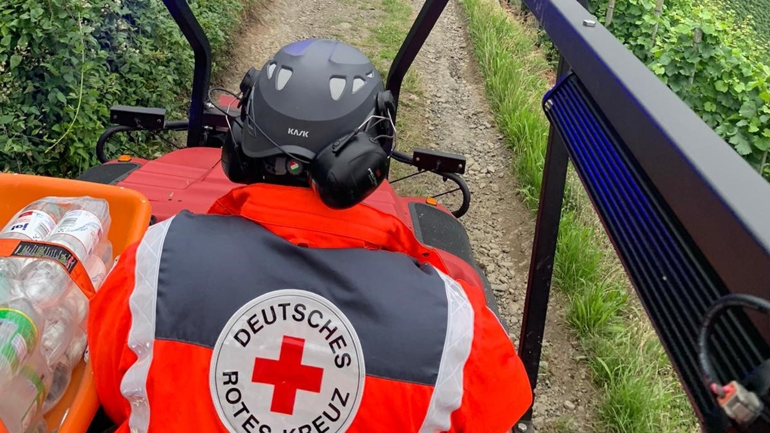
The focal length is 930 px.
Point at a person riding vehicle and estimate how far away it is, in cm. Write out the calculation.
Position in the image: (300, 286)
Edge pixels: (149, 227), (525, 375)
Size in pixels = √((525 - 149)² + (375 - 227)²) = 404 px
Physical size ≈ 56.4 cm
Distance = focal length · physical size / size in pixels = 930 · 56.4 / 404 = 129.8 cm
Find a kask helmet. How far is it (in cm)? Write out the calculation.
Position in the image: (309, 99)
Edge pixels: (243, 135), (373, 65)
Size in pixels = √((373 - 243)² + (135 - 65)²) = 148 px
Physical size ≈ 22.7 cm
Distance = focal length · physical size / size in pixels = 930 · 22.7 / 148 = 142.6 cm
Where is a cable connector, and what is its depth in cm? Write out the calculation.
Position in the image: (740, 403)
Edge pixels: (722, 388), (758, 416)
Size in pixels = √((758 - 722)² + (416 - 388)²) = 46 px
Physical size ≈ 3.8 cm
Distance = focal length · physical size / size in pixels = 930 · 3.8 / 46 = 76.8 cm
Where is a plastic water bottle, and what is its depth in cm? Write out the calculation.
Position in the image: (75, 239)
Edge pixels: (32, 303), (102, 199)
Size in pixels = √((102 - 32)² + (303 - 199)²) = 125 px
Physical size ≈ 21.8 cm
Distance = focal length · physical size / size in pixels = 930 · 21.8 / 125 = 162.2 cm
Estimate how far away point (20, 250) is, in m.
1.521
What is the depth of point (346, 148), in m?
1.370
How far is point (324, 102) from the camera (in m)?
1.398
